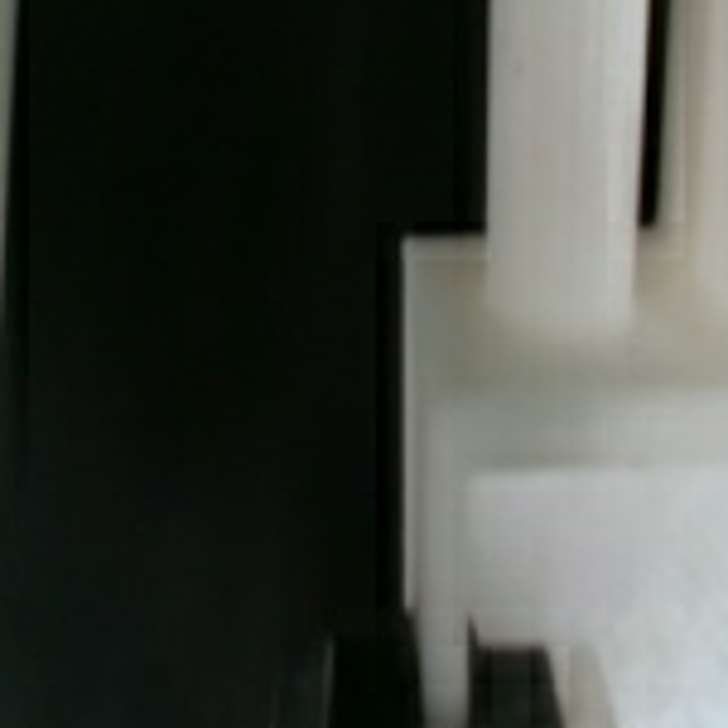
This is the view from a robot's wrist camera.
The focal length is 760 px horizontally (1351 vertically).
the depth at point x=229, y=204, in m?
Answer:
0.091
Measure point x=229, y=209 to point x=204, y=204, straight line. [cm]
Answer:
0.3
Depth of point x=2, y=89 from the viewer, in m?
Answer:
0.100
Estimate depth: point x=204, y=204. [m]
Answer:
0.091
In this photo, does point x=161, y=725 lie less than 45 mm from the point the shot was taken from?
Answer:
Nope
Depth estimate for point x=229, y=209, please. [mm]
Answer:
91
